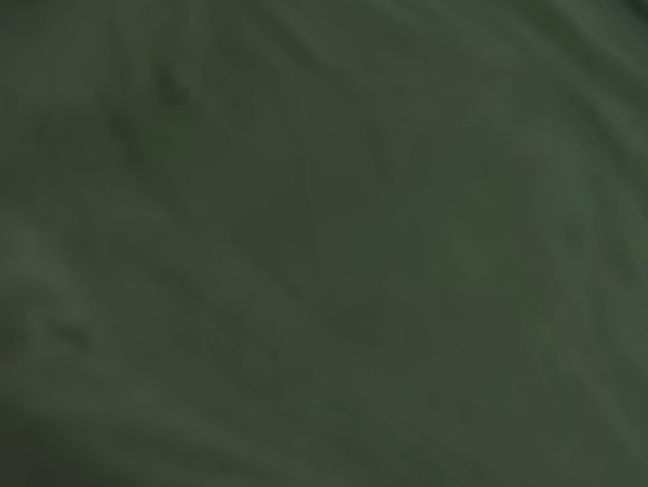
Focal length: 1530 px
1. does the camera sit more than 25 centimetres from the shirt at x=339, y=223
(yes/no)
Yes
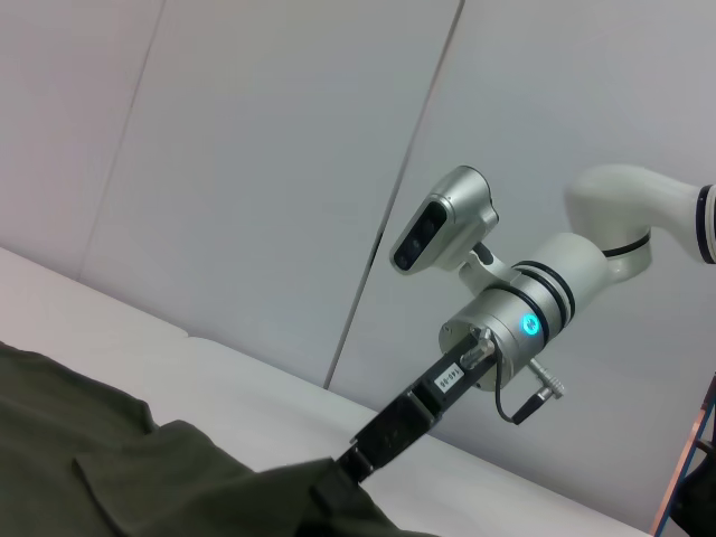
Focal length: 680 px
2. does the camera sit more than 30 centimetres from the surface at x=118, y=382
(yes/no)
Yes
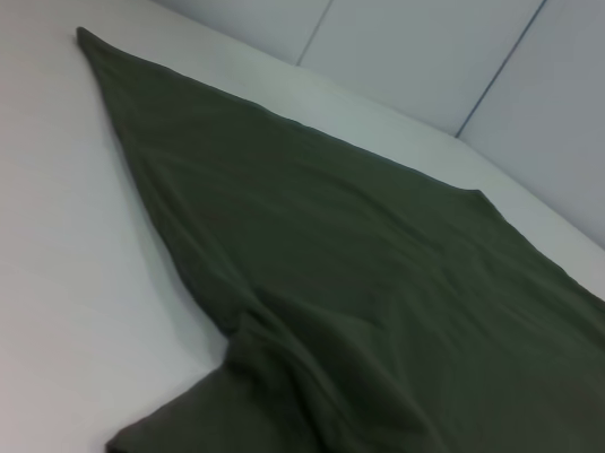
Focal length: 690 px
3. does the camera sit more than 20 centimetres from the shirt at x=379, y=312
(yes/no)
Yes
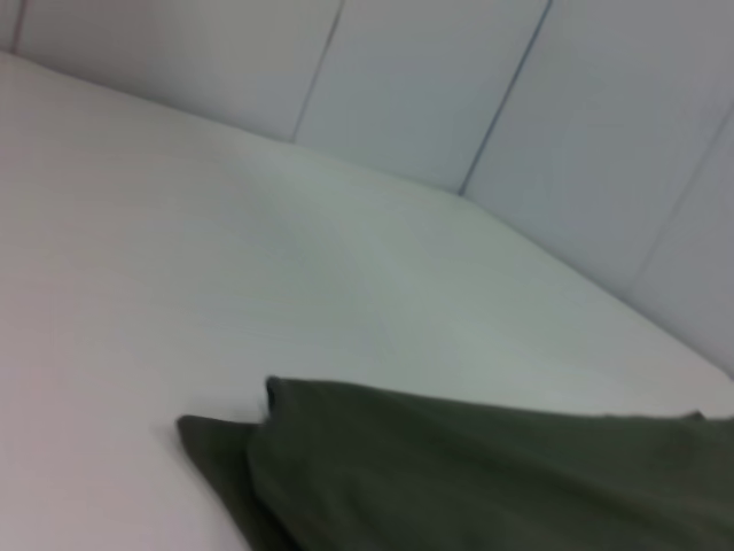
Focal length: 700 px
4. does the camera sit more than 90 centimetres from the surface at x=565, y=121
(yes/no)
Yes
